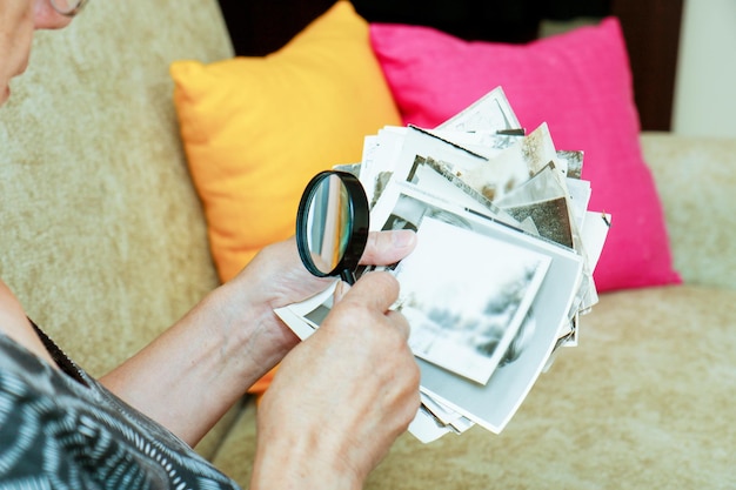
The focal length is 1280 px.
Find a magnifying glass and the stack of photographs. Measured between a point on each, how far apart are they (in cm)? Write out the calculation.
Magnifying glass: pixel (333, 225), depth ≈ 85.6 cm
Stack of photographs: pixel (477, 256), depth ≈ 85.9 cm
Difference in the image plane ≈ 9.9 cm
Depth difference = 85.9 − 85.6 = 0.3 cm
Straight-line distance = √(difference in the image plane² + depth difference²) = √(9.9² + 0.3²) = 9.9 cm
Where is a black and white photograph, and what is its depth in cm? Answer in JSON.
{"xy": [466, 296], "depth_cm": 84.8}
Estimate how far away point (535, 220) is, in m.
0.86
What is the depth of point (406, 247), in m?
0.86
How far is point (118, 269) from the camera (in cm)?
108.7
